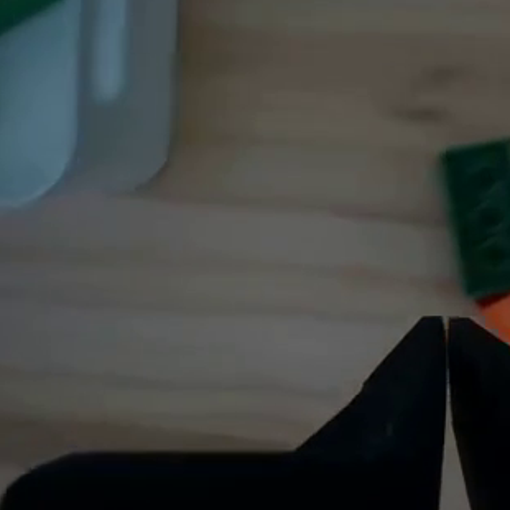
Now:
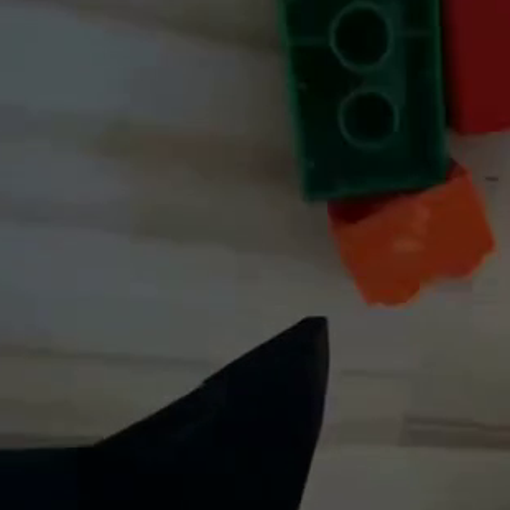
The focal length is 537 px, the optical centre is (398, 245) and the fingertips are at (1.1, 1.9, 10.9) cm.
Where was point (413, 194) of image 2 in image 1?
out of view
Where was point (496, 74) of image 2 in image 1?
out of view
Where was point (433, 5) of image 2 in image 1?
out of view
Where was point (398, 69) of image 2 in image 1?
[507, 230]
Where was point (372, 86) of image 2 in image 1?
[494, 238]
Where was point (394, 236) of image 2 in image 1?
out of view
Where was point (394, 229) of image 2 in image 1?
[509, 308]
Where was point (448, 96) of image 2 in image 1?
out of view
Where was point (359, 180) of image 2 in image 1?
[493, 285]
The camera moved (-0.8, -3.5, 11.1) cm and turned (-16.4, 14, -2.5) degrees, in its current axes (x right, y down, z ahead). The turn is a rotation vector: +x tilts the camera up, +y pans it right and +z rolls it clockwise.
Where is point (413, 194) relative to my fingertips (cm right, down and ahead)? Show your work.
Same point in image 1: out of view, so can't triangulate
Depth by eye ≈ 11.4 cm
Right of the camera = (x - centre x) · depth / focal length = (413 - 398) · 11.4 / 537 = 0.3 cm
Down from the camera = (y - centre y) · depth / focal length = (194 - 245) · 11.4 / 537 = -1.1 cm
Offset = (right, down, depth) - fingertips = (0.3, -1.1, 11.4) - (1.1, 1.9, 10.9) = (-0.8, -3.0, 0.5) cm
Between the fingers? no
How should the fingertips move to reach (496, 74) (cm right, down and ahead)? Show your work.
Same point in image 1: out of view, so can't triangulate
Depth by eye ≈ 10.7 cm
Right of the camera = (x - centre x) · depth / focal length = (496 - 398) · 10.7 / 537 = 2.0 cm
Down from the camera = (y - centre y) · depth / focal length = (74 - 245) · 10.7 / 537 = -3.4 cm
Offset = (right, down, depth) - fingertips = (2.0, -3.4, 10.7) - (1.1, 1.9, 10.9) = (0.9, -5.3, -0.2) cm
Between the fingers? no
